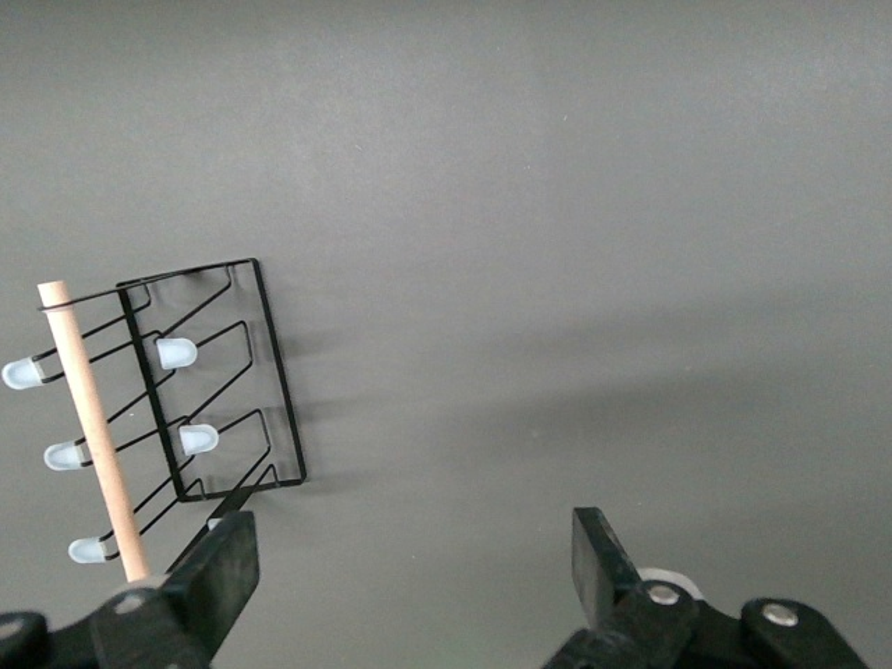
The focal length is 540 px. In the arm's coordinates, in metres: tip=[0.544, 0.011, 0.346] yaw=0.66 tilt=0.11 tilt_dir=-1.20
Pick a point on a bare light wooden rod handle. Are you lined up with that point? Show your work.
Bare light wooden rod handle: at (53, 293)
Spot straight below the gripper: (450, 336)
Offset right in the image: about -0.237 m
Offset up in the image: about 0.064 m
Image right, in the arm's axes = (cos(yaw), sin(yaw)) = (cos(0.66), sin(0.66)) = (0.790, 0.613)
Image up, in the arm's axes = (-sin(yaw), cos(yaw)) = (-0.613, 0.790)
Move = offset right * image right + offset up * image up = -0.237 * (0.790, 0.613) + 0.064 * (-0.613, 0.790) = (-0.226, -0.095) m
New position = tip + move = (0.544, 0.011) + (-0.226, -0.095) = (0.318, -0.084) m
Distance to move = sqrt((-0.226)^2 + (-0.095)^2) = 0.245 m
Lined up (within 0.02 m)? 0.245 >= 0.02, so no
